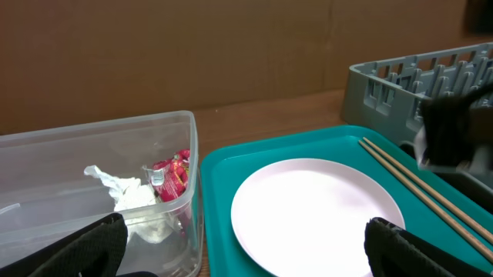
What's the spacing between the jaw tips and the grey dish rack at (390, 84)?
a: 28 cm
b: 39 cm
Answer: b
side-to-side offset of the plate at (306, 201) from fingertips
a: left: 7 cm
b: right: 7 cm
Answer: b
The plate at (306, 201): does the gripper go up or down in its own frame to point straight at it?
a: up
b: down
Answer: b
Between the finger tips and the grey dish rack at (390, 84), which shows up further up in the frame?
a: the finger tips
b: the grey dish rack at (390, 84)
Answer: b
